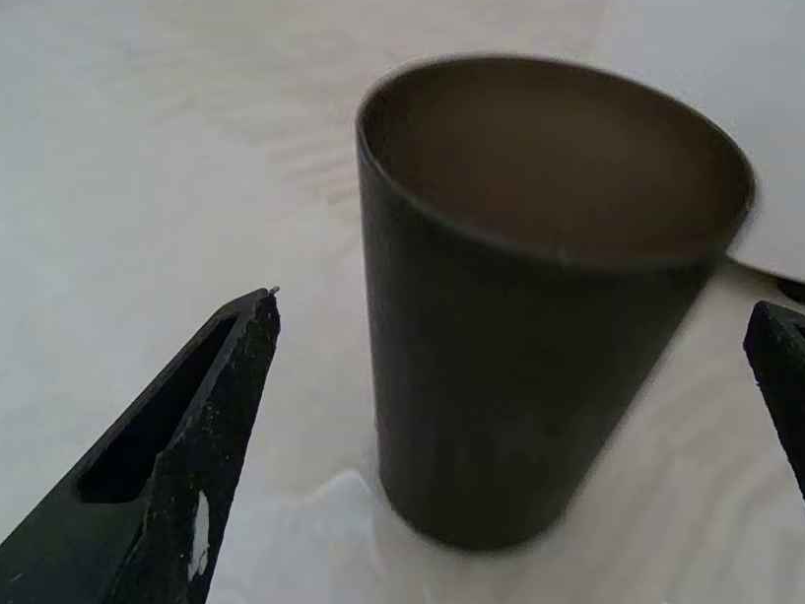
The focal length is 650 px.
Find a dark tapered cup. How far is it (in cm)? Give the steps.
Position in the image: (557, 187)
Edges: (548, 61), (578, 487)
Size in pixels = √((578 - 548)² + (487 - 61)²) = 427 px
Physical size ≈ 11.3 cm
Depth = focal length · physical size / size in pixels = 650 · 11.3 / 427 = 17.2 cm
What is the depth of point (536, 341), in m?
0.125
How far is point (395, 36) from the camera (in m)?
0.522
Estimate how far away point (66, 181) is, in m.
0.328
